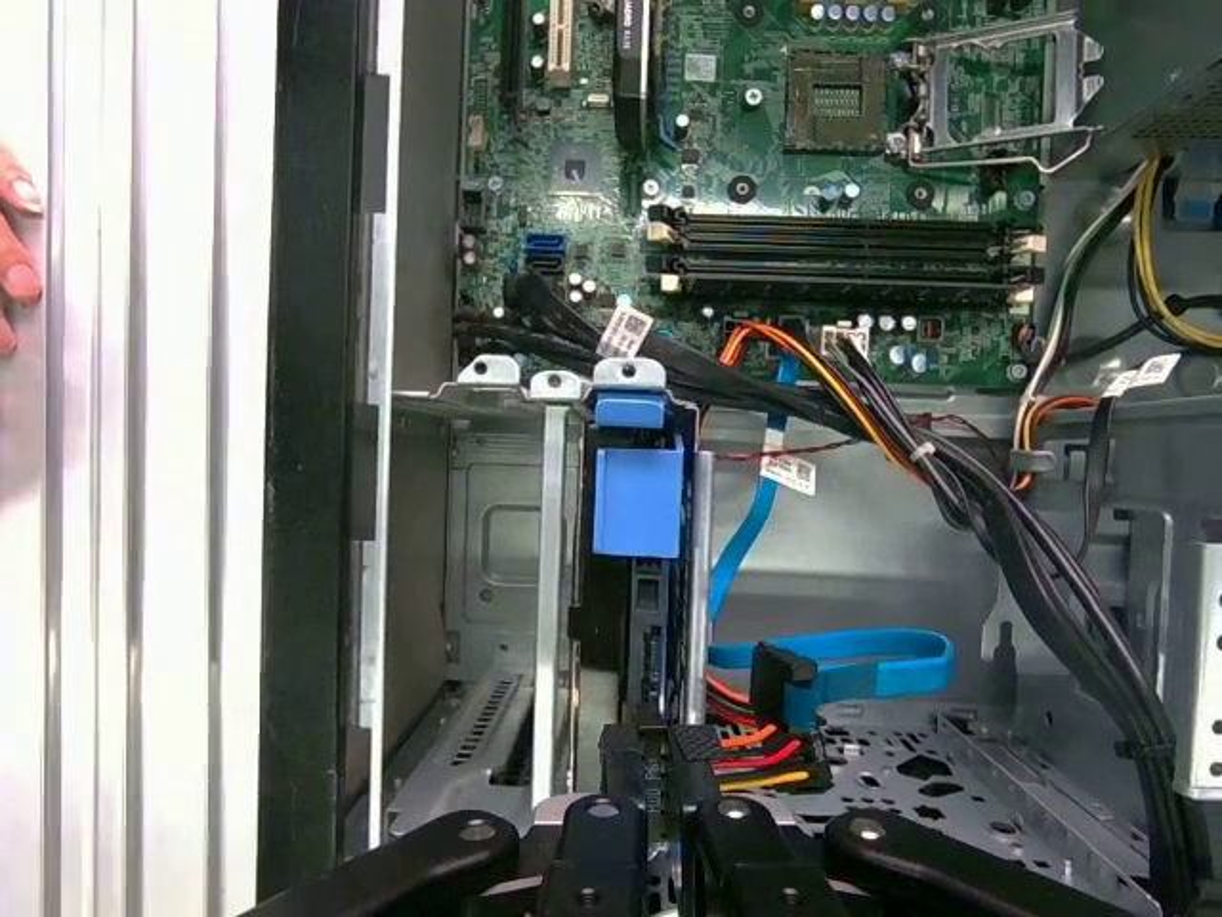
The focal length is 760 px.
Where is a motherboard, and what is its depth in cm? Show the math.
Location: (690, 161)
Endpoints: (462, 183), (1039, 195)
Span in pixels = sqrt((1039 - 462)^2 + (195 - 183)^2) = 577 px
Physical span ≈ 24.5 cm
Distance = focal length * physical span / span in pixels = 760 * 24.5 / 577 = 32.3 cm
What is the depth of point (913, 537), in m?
0.342
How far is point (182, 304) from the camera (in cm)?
35.2
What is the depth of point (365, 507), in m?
0.177
